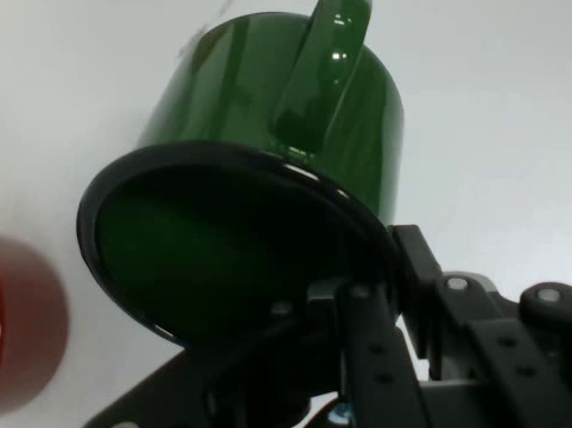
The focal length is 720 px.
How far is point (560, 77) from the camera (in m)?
0.347
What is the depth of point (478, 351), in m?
0.119
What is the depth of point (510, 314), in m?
0.143
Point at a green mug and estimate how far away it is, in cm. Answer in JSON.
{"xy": [253, 196], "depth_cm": 22.6}
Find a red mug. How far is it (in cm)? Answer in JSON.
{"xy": [0, 298], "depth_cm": 24.8}
